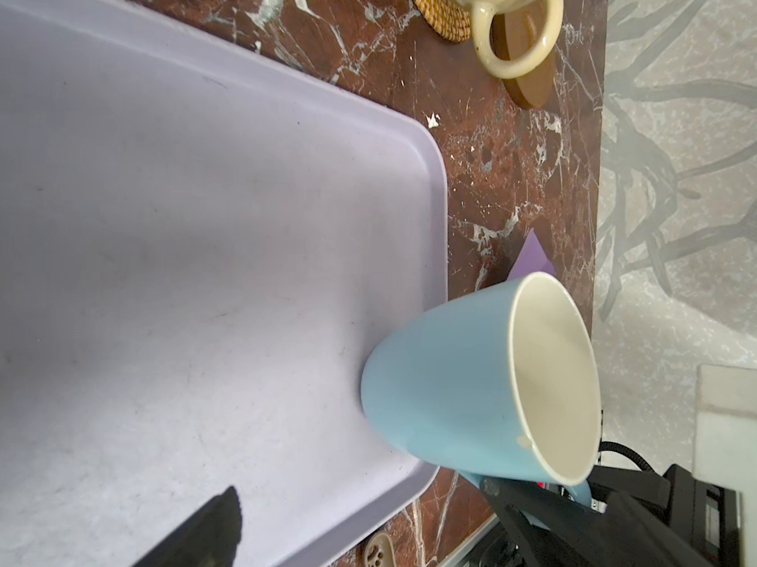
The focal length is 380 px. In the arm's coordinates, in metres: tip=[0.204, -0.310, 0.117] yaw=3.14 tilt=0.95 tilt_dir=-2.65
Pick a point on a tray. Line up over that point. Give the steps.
Tray: at (166, 224)
Where the gripper would land: (224, 419)
Gap right in the image ~ -0.018 m
Gap up in the image ~ 0.074 m
Image right, in the arm's axes = (cos(yaw), sin(yaw)) = (cos(3.14), sin(3.14)) = (-1.000, 0.002)
Image up, in the arm's axes = (-sin(yaw), cos(yaw)) = (-0.002, -1.000)
Move = gap right * image right + gap up * image up = -0.018 * (-1.000, 0.002) + 0.074 * (-0.002, -1.000) = (0.018, -0.074) m
Target = tip + move = (0.204, -0.310) + (0.018, -0.074) = (0.222, -0.384) m
Distance to move = sqrt(0.018**2 + (-0.074)**2) = 0.076 m
Lined up before moving (within 0.02 m)? 0.076 >= 0.02, so no
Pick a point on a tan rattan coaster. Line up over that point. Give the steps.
Tan rattan coaster: at (441, 13)
Where the gripper would land: (224, 419)
Gap right in the image ~ 0.147 m
Gap up in the image ~ 0.219 m
Image right, in the arm's axes = (cos(yaw), sin(yaw)) = (cos(3.14), sin(3.14)) = (-1.000, 0.002)
Image up, in the arm's axes = (-sin(yaw), cos(yaw)) = (-0.002, -1.000)
Move = gap right * image right + gap up * image up = 0.147 * (-1.000, 0.002) + 0.219 * (-0.002, -1.000) = (-0.147, -0.219) m
Target = tip + move = (0.204, -0.310) + (-0.147, -0.219) = (0.057, -0.529) m
Distance to move = sqrt((-0.147)**2 + (-0.219)**2) = 0.264 m
Lined up before moving (within 0.02 m)? 0.264 >= 0.02, so no
